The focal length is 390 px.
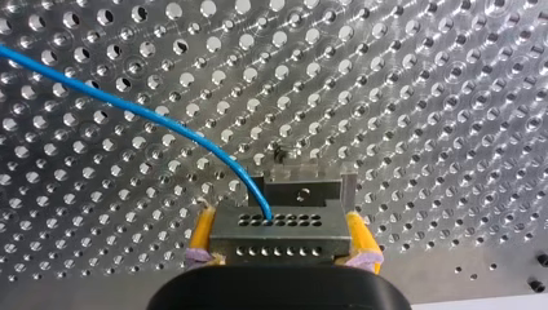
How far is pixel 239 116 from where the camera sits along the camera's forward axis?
10.07 inches

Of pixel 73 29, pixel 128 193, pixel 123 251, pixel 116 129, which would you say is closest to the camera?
pixel 73 29

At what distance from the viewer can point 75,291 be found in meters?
0.323

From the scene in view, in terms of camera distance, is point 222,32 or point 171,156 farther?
point 171,156

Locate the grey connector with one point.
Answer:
(281, 249)

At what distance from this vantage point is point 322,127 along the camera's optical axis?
0.261 meters

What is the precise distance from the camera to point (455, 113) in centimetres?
26.0

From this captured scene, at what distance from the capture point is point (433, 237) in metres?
0.308

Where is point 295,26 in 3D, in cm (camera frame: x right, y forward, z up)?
(1.2, 23.0, 8.2)

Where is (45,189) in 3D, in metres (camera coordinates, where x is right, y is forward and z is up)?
(-0.162, 0.276, -0.017)

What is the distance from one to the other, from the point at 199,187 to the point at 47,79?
117 mm

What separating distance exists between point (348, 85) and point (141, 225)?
0.595 feet

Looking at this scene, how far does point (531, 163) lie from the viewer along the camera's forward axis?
28.1cm

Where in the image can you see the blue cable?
[131,106]

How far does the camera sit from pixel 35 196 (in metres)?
0.279

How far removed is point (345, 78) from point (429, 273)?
7.32 inches

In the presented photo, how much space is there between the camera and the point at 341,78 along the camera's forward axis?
245 mm

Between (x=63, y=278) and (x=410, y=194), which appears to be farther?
(x=63, y=278)

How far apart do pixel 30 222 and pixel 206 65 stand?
0.182m
